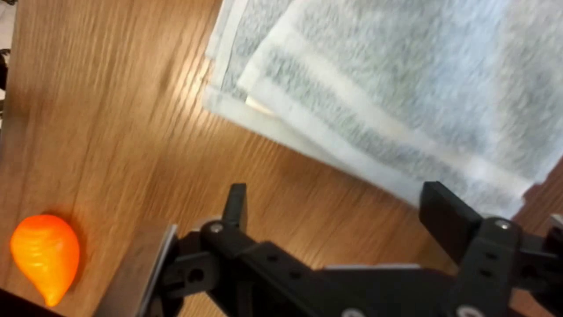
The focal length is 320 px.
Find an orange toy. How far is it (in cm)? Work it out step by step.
Pixel: (46, 255)
Endpoints: (23, 219), (72, 283)
Span in the image = √((72 − 23)² + (283 − 219)²) = 81 px
Physical span ≈ 5.6 cm
Depth = focal length × physical span / span in the image = 320 × 5.6 / 81 = 22.1 cm
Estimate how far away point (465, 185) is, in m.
0.175
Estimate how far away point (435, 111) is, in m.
0.167
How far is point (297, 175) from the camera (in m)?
0.196
